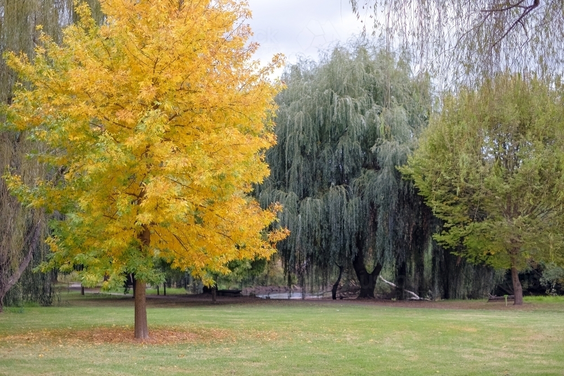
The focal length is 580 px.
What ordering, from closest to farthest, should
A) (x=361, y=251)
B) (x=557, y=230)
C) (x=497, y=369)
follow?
(x=497, y=369), (x=557, y=230), (x=361, y=251)

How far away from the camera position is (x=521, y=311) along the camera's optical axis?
2036cm

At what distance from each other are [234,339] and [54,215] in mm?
10827

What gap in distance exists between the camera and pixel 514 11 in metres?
6.24

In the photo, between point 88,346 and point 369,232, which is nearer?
point 88,346

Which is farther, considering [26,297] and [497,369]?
[26,297]

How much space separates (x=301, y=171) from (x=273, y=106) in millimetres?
11462

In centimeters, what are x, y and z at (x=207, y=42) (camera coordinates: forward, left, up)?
(1064, 138, 268)

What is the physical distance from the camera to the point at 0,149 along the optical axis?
11.0m

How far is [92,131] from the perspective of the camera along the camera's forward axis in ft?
34.2

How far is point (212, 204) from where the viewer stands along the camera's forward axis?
429 inches

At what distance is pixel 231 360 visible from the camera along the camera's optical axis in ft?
30.0

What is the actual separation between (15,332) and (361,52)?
17216 millimetres

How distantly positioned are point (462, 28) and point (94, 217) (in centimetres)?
680

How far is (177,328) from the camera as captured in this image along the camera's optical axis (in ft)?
43.9

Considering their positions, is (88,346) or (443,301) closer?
(88,346)

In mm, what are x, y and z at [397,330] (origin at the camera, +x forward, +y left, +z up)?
(13703, -2753, -3376)

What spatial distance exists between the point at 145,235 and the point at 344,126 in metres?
13.4

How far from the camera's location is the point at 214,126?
35.5ft

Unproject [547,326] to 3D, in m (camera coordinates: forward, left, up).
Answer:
(14.49, -6.68, -3.49)

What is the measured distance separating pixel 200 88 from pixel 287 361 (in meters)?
5.02

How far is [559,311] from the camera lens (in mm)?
20047

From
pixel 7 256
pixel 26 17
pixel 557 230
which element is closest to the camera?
pixel 26 17
